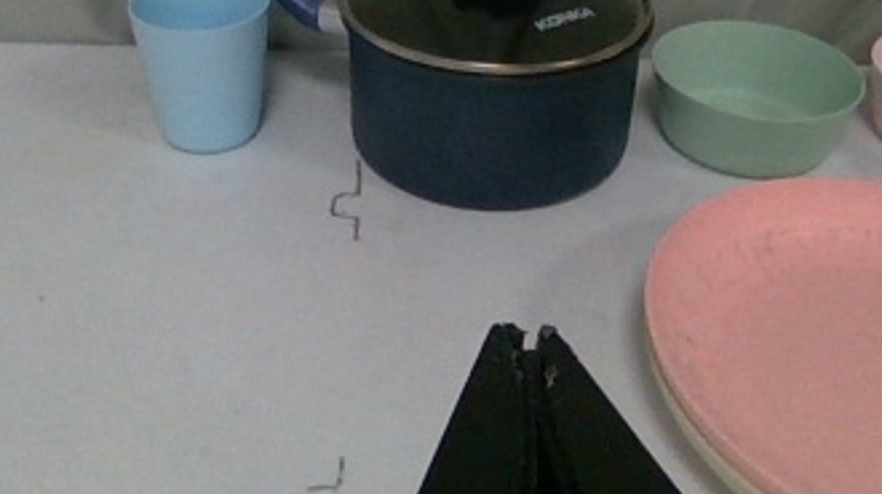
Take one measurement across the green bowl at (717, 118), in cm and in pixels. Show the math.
Actual span ~ 11.4 cm
Edges: (658, 100), (859, 100)
Span in the image = 859 - 658 = 201 px
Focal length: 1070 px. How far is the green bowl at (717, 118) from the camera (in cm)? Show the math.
Depth = focal length * actual span / span in the image = 1070 * 11.4 / 201 = 60.7 cm
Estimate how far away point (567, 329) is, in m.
0.484
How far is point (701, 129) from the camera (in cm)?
59.0
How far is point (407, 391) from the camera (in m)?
0.448
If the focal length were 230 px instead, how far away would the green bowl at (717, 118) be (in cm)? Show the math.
Depth = focal length * actual span / span in the image = 230 * 11.4 / 201 = 13.0 cm
